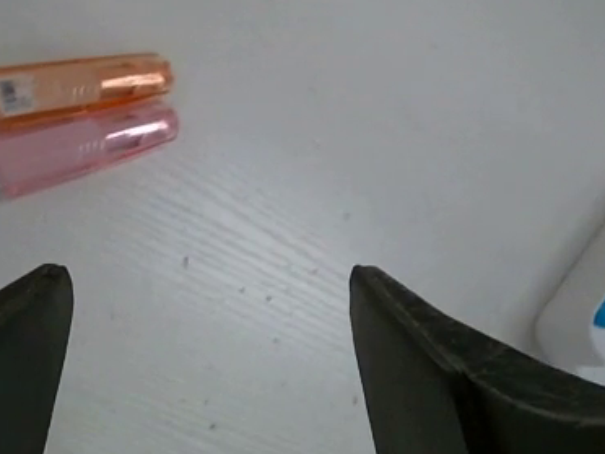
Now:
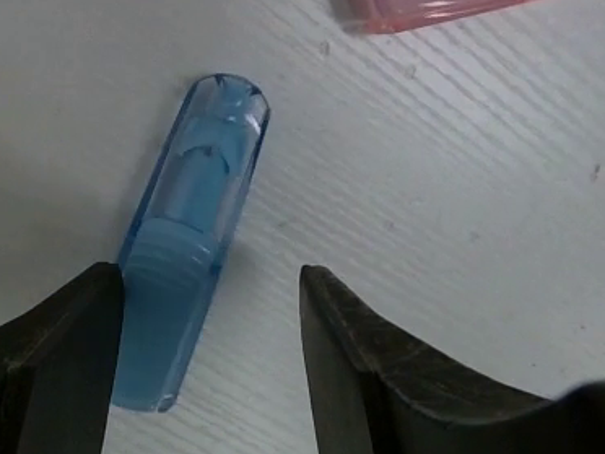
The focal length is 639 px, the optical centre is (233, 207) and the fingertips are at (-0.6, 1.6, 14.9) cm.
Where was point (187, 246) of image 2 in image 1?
out of view
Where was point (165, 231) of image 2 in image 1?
out of view
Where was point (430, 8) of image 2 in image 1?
[37, 180]
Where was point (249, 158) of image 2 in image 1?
out of view
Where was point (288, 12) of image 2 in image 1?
out of view
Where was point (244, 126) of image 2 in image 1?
out of view
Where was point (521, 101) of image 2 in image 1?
[119, 225]
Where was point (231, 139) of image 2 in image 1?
out of view
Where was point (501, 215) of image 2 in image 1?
[127, 298]
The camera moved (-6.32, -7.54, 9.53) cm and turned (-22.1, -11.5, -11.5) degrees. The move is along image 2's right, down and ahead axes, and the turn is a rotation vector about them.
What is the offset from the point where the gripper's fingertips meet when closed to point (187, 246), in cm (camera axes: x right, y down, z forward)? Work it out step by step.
In image 1: out of view, so can't triangulate
Estimated depth ≈ 14.6 cm
Right of the camera = (x - centre x) × depth / focal length = (187 - 233) × 14.6 / 639 = -1.1 cm
Down from the camera = (y - centre y) × depth / focal length = (246 - 207) × 14.6 / 639 = 0.9 cm
Offset = (right, down, depth) - fingertips = (-1.1, 0.9, 14.6) - (-0.6, 1.6, 14.9) = (-0.5, -0.7, -0.3) cm
Is that point where the fingertips would close? yes
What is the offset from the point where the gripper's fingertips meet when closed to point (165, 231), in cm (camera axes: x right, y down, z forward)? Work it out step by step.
In image 1: out of view, so can't triangulate
Estimated depth ≈ 14.5 cm
Right of the camera = (x - centre x) × depth / focal length = (165 - 233) × 14.5 / 639 = -1.5 cm
Down from the camera = (y - centre y) × depth / focal length = (231 - 207) × 14.5 / 639 = 0.5 cm
Offset = (right, down, depth) - fingertips = (-1.5, 0.5, 14.5) - (-0.6, 1.6, 14.9) = (-0.9, -1.1, -0.4) cm
Is that point where the fingertips would close? maybe
